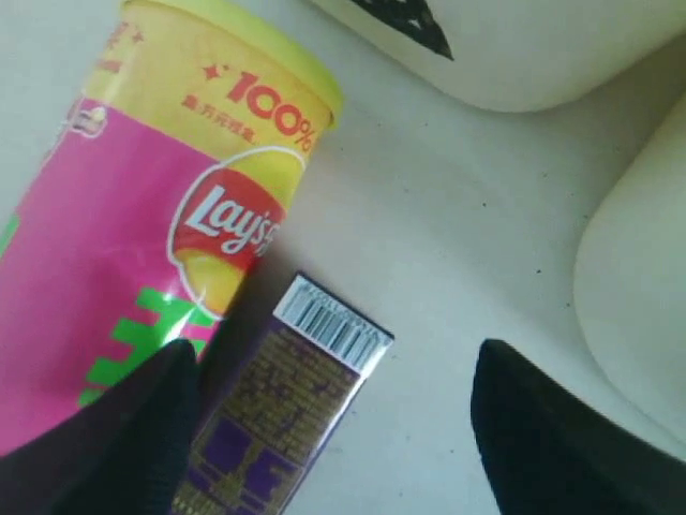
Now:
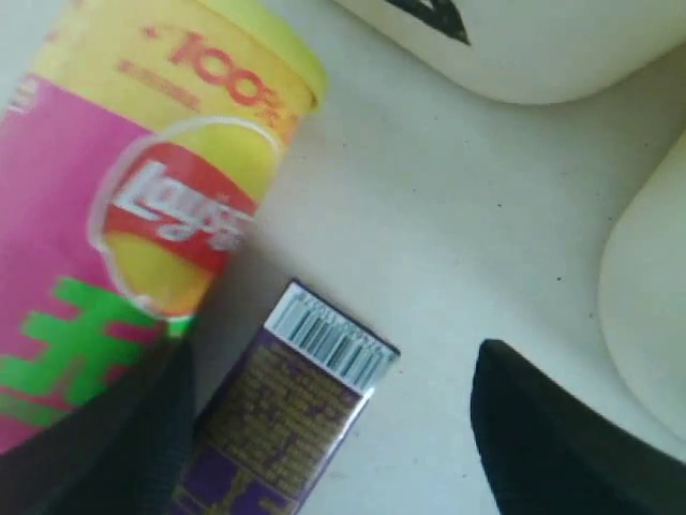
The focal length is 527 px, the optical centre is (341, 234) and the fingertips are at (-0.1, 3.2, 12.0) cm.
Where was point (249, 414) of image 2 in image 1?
[260, 391]
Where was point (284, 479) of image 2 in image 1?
[292, 448]
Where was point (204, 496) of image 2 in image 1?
[221, 464]
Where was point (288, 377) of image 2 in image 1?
[295, 358]
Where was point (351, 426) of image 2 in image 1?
[351, 402]
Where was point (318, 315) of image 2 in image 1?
[322, 304]
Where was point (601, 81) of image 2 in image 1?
[583, 88]
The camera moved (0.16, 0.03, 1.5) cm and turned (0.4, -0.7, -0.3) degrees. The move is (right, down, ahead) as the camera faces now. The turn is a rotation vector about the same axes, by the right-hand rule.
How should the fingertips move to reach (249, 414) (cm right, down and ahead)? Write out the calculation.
Same point in image 1: (260, 391)
Lens distortion: small
With the camera's turn undone = (260, 391) rotated by (-0.4, 0.7, 0.3) degrees = (266, 394)
Parallax in y = 394 − 414 = -20 px
Pixels from centre = 394 − 234 = 160 px
Depth = (focal length × move down − pixels from centre × move ahead) / parallax = (527 × 0.03 − 160 × 1.5) / (-20) = (15.81 − 240) / (-20) = -224.19 / (-20) = 11.2 cm
Right of the camera = (x − centre x) × depth / focal length = (249 − 341) × 11.2 / 527 = -2.0 cm
Down from the camera = (y − centre y) × depth / focal length = (414 − 234) × 11.2 / 527 = 3.8 cm
From the fingertips = (right, down, depth) − fingertips = (-2.0, 3.8, 11.2) − (-0.1, 3.2, 12.0) = (-1.9, 0.6, -0.8) cm
Between the fingers? yes
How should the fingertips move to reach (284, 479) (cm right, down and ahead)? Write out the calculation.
Same point in image 1: (292, 448)
Lens distortion: small
With the camera's turn undone = (292, 448) rotated by (-0.4, 0.7, 0.3) degrees = (297, 452)
Parallax in y = 452 − 479 = -27 px
Pixels from centre = 452 − 234 = 218 px
Depth = (focal length × move down − pixels from centre × move ahead) / parallax = (527 × 0.03 − 218 × 1.5) / (-27) = (15.81 − 327) / (-27) = -311.19 / (-27) = 11.5 cm
Right of the camera = (x − centre x) × depth / focal length = (284 − 341) × 11.5 / 527 = -1.2 cm
Down from the camera = (y − centre y) × depth / focal length = (479 − 234) × 11.5 / 527 = 5.3 cm
From the fingertips = (right, down, depth) − fingertips = (-1.2, 5.3, 11.5) − (-0.1, 3.2, 12.0) = (-1.1, 2.1, -0.5) cm
Between the fingers? no
